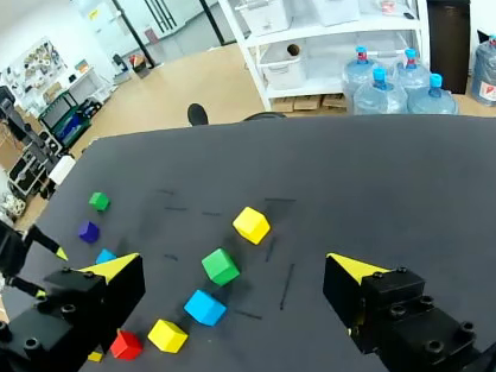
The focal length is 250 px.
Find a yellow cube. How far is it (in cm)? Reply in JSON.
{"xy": [252, 225], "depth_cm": 29.8}
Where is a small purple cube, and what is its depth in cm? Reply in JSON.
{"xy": [88, 232], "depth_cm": 42.0}
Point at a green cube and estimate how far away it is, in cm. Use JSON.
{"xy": [220, 268], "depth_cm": 27.5}
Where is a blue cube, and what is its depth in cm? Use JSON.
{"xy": [204, 308], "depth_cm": 24.4}
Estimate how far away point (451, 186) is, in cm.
24.5
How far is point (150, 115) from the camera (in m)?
2.717
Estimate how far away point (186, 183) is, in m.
0.446
